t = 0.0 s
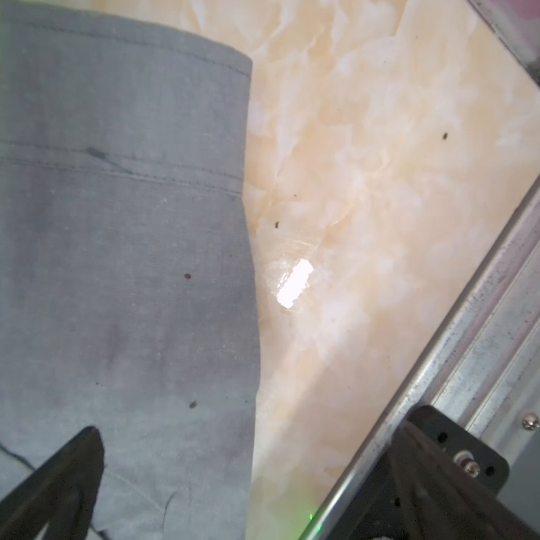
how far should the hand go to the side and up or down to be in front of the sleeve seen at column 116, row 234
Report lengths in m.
0.05 m to the left, then 0.04 m up
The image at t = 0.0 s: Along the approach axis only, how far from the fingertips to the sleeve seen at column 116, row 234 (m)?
0.06 m
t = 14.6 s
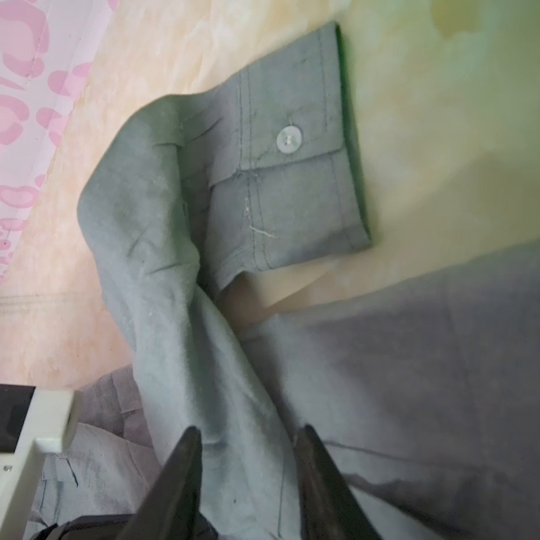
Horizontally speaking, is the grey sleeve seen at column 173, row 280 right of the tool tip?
no
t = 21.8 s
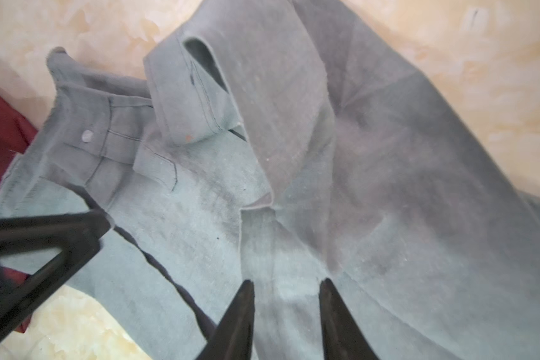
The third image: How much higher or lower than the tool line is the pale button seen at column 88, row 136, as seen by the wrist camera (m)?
0.02 m up
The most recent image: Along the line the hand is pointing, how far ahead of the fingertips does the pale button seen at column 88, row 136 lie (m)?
0.15 m
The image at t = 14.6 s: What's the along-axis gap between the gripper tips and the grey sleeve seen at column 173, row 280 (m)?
0.06 m
